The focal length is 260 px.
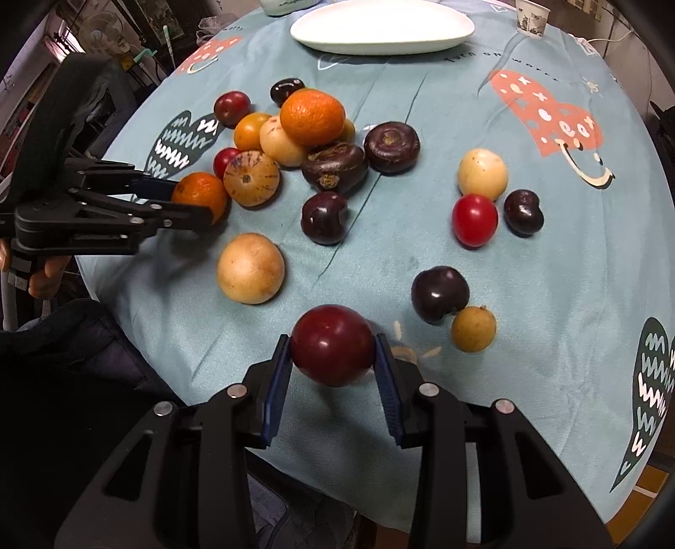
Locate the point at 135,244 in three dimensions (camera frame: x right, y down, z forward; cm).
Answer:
(-10.4, -1.6, 10.5)

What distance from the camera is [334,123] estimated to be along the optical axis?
0.481 ft

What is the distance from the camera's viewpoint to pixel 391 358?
94 millimetres

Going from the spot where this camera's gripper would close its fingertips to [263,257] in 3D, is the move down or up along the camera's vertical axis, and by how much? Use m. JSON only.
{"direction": "up", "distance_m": 0.047}

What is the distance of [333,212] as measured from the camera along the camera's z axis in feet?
0.498

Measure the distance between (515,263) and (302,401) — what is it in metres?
0.163

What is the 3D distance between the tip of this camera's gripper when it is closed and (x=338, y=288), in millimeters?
42

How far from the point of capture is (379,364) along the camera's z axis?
0.342 feet

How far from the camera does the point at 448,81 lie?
190 mm

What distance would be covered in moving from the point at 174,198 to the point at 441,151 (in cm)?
20.9

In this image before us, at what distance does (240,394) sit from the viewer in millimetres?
72

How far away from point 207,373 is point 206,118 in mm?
282

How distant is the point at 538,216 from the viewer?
0.418 ft

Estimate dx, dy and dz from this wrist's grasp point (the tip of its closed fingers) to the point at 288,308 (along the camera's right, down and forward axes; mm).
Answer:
(-30, -16, 33)

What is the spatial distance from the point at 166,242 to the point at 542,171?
335mm

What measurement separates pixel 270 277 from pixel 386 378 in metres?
0.093

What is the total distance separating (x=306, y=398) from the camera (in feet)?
0.473

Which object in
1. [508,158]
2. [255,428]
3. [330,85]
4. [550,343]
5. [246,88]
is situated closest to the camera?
[255,428]

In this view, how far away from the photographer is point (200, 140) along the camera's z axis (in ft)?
0.761

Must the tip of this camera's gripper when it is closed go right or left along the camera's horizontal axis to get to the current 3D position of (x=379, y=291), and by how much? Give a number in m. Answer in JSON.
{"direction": "right", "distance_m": 0.026}

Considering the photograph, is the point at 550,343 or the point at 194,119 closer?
the point at 550,343

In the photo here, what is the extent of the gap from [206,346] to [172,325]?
0.131ft

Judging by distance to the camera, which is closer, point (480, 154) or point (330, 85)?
point (480, 154)

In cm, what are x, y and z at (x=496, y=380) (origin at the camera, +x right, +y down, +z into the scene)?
(9.8, 6.3, 12.5)

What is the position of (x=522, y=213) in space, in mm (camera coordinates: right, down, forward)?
(122, -41, 132)

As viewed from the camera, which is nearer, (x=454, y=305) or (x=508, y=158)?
(x=454, y=305)

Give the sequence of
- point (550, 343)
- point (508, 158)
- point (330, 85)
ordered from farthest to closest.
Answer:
point (330, 85)
point (508, 158)
point (550, 343)
